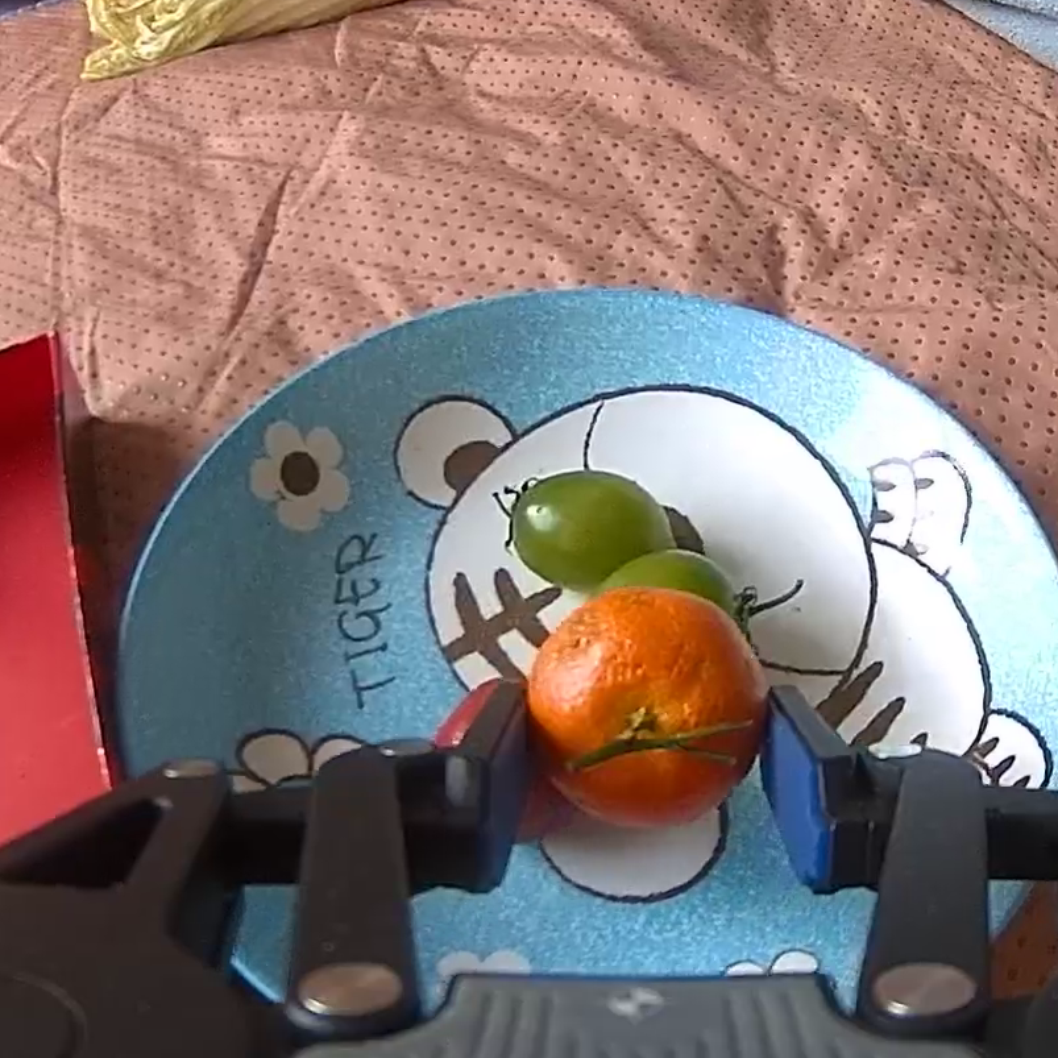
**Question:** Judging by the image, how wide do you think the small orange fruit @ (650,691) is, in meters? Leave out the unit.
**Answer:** 0.034

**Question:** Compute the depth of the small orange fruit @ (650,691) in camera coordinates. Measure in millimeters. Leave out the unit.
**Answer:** 134

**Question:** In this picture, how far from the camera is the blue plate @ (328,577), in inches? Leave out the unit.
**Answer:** 9.1

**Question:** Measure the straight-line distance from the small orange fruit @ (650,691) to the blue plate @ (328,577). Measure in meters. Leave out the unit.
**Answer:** 0.123

